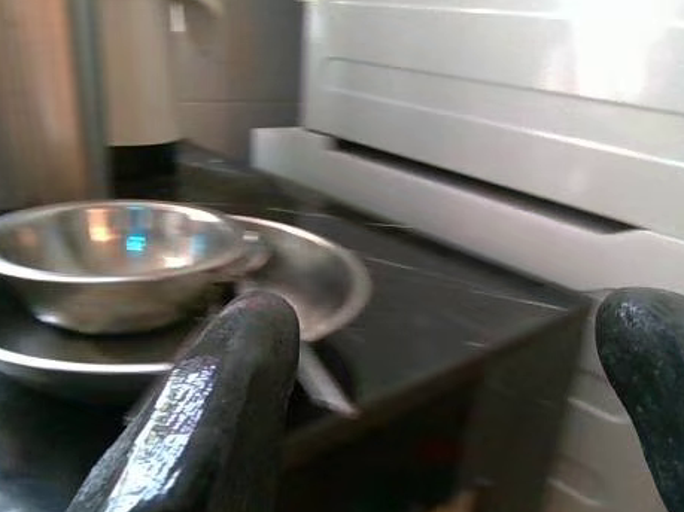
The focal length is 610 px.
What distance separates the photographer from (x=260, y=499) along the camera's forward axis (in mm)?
72

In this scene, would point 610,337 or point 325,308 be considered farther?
point 325,308

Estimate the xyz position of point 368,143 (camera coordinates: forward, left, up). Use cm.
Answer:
(57.0, -2.6, 10.7)

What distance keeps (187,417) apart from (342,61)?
1.807 feet

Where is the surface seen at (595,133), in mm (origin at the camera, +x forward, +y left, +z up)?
(390, -171, 83)

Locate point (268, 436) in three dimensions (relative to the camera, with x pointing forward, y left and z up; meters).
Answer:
(0.076, 0.009, -0.023)

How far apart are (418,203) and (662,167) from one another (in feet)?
0.698

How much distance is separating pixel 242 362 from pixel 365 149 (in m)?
0.536

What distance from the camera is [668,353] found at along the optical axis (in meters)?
0.074

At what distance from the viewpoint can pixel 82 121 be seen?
0.415m

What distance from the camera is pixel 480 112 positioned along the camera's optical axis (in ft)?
1.511

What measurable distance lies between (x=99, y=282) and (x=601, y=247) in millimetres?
316

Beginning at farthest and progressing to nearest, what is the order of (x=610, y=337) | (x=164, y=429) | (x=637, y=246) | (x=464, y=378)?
(x=637, y=246), (x=464, y=378), (x=610, y=337), (x=164, y=429)

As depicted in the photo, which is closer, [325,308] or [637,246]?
[325,308]

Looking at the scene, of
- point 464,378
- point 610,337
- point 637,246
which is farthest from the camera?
point 637,246

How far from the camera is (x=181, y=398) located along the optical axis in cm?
6.7

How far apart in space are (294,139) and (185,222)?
359 mm

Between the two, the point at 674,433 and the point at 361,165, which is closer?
the point at 674,433

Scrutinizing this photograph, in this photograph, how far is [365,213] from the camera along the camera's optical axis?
1.672ft

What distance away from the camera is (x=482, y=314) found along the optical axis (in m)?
0.331

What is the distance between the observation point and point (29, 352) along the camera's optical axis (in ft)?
0.824

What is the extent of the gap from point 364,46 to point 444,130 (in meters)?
0.123

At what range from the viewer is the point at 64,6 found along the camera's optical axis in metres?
0.391
